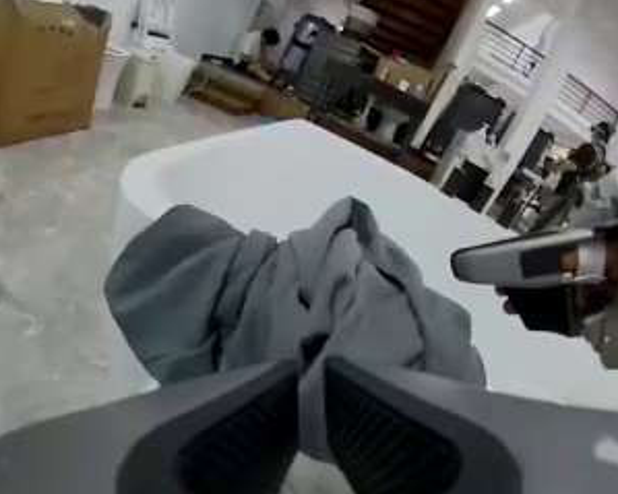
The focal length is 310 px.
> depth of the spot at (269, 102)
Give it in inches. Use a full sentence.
In this image, the depth of the spot at (269, 102) is roughly 117.2 inches.
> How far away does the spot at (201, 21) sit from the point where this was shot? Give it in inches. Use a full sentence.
In camera coordinates, the spot at (201, 21) has a depth of 105.5 inches.
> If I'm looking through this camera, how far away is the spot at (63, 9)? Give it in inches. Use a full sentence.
The camera's distance to the spot at (63, 9) comes out to 34.2 inches.
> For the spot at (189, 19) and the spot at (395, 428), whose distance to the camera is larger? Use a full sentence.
Of the spot at (189, 19) and the spot at (395, 428), the more distant from the viewpoint is the spot at (189, 19).
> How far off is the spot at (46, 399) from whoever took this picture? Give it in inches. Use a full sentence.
The camera's distance to the spot at (46, 399) comes out to 19.5 inches.
